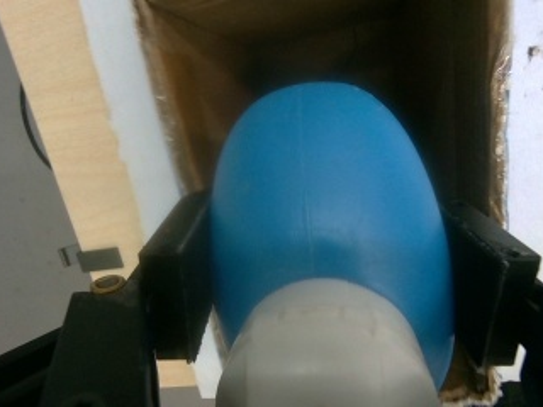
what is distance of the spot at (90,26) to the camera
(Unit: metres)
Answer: About 0.280 metres
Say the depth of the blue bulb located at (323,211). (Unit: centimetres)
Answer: About 7.5 centimetres
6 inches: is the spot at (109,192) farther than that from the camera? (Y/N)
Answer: Y
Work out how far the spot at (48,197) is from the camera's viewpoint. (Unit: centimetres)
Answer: About 112.2 centimetres
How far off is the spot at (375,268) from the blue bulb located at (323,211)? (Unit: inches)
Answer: About 0.6 inches
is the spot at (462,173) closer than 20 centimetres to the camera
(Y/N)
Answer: Y
